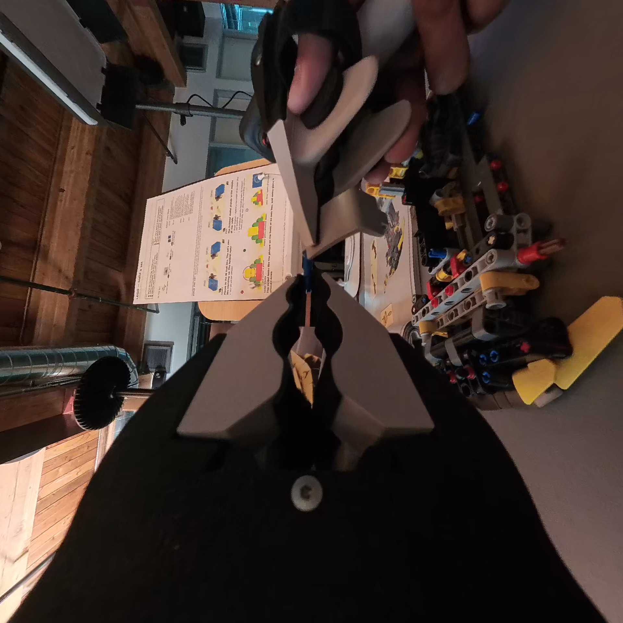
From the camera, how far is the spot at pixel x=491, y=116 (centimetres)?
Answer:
About 15.7 centimetres from the camera.
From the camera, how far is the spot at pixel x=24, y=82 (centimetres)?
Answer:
About 245.2 centimetres from the camera.
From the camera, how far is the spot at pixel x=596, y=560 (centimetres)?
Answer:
About 9.4 centimetres from the camera.
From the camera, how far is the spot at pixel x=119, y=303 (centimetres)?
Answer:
About 302.8 centimetres from the camera.
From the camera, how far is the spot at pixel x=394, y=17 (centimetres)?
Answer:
About 12.6 centimetres from the camera.
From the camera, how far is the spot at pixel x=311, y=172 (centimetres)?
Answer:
About 13.5 centimetres from the camera.
